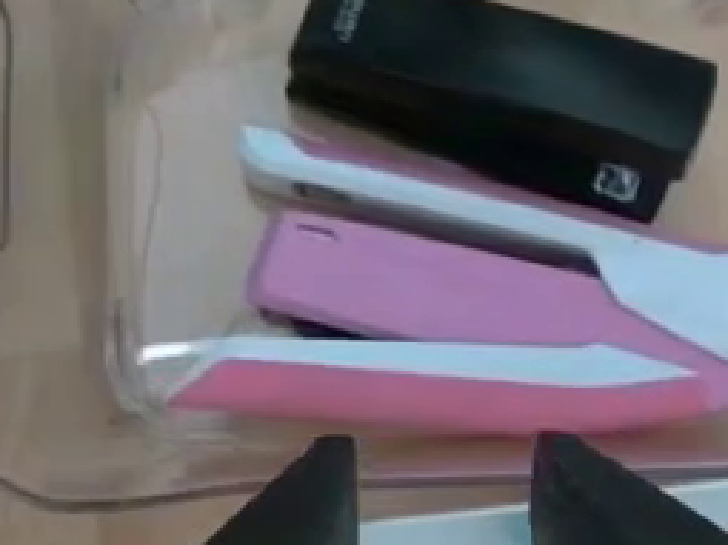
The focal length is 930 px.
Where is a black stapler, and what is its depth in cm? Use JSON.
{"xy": [501, 89], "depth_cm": 24.6}
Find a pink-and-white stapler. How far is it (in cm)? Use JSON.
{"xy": [501, 323], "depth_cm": 25.5}
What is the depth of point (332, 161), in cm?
26.0
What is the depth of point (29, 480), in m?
0.28
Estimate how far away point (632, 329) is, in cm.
25.7
